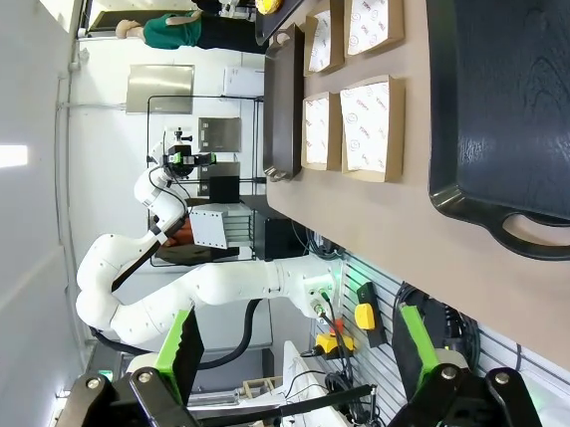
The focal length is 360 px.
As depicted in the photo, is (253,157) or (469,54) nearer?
(469,54)

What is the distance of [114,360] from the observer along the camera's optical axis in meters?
3.966

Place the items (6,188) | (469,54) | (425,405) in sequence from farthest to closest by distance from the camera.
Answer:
1. (6,188)
2. (469,54)
3. (425,405)

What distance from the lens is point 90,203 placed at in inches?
153.79

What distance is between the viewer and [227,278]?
36.55 inches

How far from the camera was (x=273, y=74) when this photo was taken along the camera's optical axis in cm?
103.5

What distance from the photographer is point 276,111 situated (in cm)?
102.0

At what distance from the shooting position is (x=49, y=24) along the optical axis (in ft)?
9.256

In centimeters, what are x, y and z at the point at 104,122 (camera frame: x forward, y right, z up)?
(387.7, -217.0, 108.7)

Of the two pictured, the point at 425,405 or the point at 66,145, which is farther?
the point at 66,145

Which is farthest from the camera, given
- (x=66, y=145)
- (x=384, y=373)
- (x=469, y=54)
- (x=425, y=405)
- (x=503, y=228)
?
(x=66, y=145)

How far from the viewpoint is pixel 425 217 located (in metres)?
0.432

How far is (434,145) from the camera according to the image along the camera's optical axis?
1.204ft

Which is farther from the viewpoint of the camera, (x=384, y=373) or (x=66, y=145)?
(x=66, y=145)

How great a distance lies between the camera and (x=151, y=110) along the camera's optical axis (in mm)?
4026

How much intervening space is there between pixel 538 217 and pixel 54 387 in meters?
3.954

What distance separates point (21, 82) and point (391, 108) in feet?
11.006

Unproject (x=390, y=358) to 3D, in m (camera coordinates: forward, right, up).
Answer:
(0.746, 0.236, -0.328)

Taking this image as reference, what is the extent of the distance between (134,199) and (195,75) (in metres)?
1.687

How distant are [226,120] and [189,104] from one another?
1.669ft

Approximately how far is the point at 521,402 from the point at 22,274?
135.08 inches

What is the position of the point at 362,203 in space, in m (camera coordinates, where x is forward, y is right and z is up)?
(0.587, 0.127, 0.016)

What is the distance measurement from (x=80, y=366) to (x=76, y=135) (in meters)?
2.788
